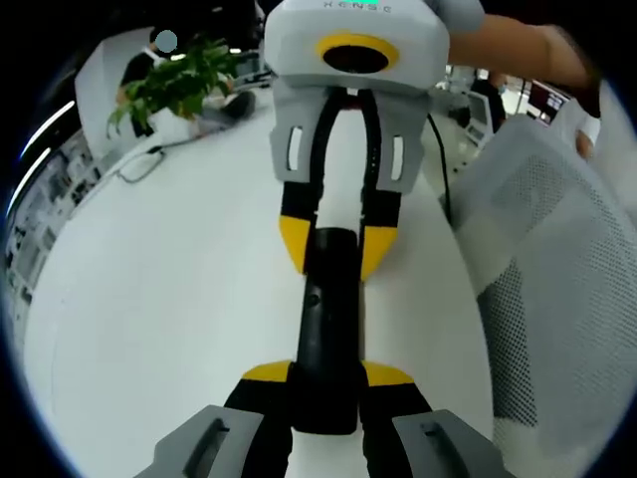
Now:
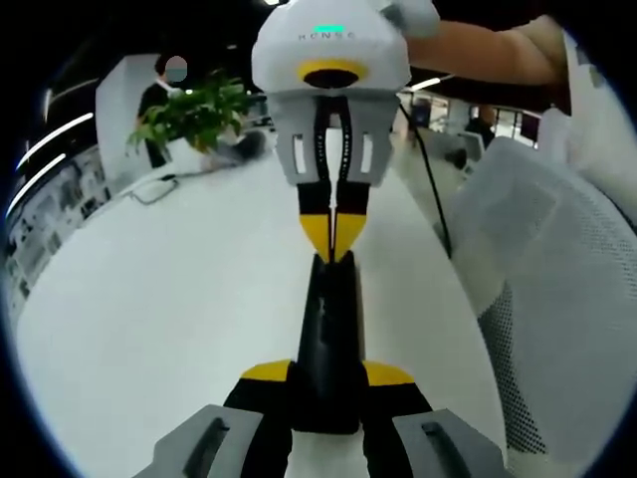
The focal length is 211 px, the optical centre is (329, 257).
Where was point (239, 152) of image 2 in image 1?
[227, 115]
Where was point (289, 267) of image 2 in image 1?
[283, 248]
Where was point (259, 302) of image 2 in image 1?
[254, 291]
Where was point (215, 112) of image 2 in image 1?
[199, 76]
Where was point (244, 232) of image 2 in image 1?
[234, 207]
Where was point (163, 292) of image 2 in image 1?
[157, 284]
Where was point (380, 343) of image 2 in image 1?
[380, 335]
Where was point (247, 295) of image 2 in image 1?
[241, 283]
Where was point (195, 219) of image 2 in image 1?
[183, 195]
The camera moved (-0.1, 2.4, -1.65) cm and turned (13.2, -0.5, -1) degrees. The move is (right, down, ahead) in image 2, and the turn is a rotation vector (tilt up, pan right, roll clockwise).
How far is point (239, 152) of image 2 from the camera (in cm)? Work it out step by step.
Same point in image 1: (227, 115)
Lens distortion: too large to triangulate
Estimated depth ≈ 51.5 cm
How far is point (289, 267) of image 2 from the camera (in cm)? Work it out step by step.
Same point in image 1: (283, 248)
Lens distortion: small
Corrected for the turn = (283, 248) rotated by (-13.2, 0.5, 1) degrees = (284, 296)
Disparity in y = 296 - 267 = 29 px
Pixels from centre = 296 - 257 = 39 px
Depth = (focal length × move down - pixels from centre × move ahead) / disparity = (211 × 2.4 - 39 × (-1.65)) / 29 = (506.4 - (-64.35)) / 29 = 570.75 / 29 = 19.7 cm
